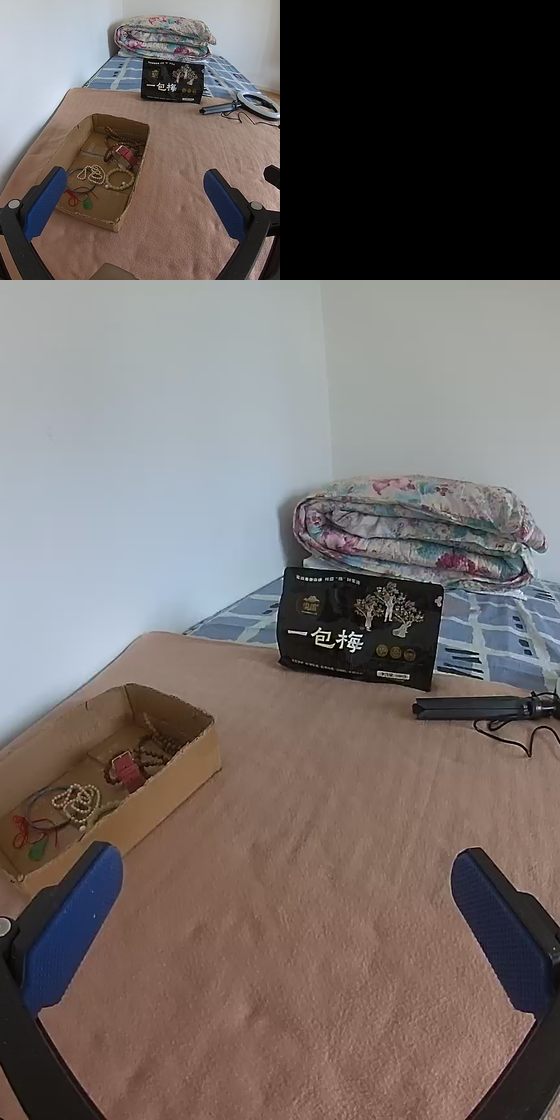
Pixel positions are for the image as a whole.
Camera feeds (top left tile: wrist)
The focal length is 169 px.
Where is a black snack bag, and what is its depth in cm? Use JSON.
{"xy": [172, 83], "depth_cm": 59.4}
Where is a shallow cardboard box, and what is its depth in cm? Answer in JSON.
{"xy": [78, 136], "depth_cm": 40.4}
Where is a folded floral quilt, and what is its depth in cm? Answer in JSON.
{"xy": [164, 38], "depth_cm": 108.8}
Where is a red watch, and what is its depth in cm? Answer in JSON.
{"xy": [126, 155], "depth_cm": 33.3}
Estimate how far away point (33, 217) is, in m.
0.06
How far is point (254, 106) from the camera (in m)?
0.56
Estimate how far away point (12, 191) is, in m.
0.29
